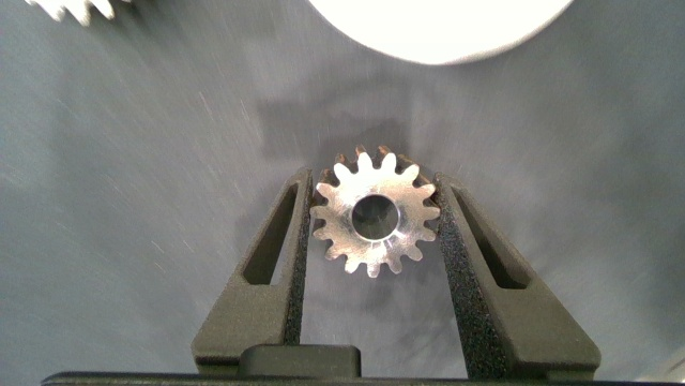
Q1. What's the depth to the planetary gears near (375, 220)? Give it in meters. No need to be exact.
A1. Maybe 0.13 meters.

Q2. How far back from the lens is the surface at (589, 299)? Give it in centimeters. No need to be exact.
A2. That's 17 centimeters.

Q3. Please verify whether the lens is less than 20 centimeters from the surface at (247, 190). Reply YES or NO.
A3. YES.

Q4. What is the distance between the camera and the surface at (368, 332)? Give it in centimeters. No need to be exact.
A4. 16 centimeters or so.

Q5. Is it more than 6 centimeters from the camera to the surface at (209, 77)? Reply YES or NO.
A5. YES.

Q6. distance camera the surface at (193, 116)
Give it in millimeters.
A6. 136 millimeters, roughly.

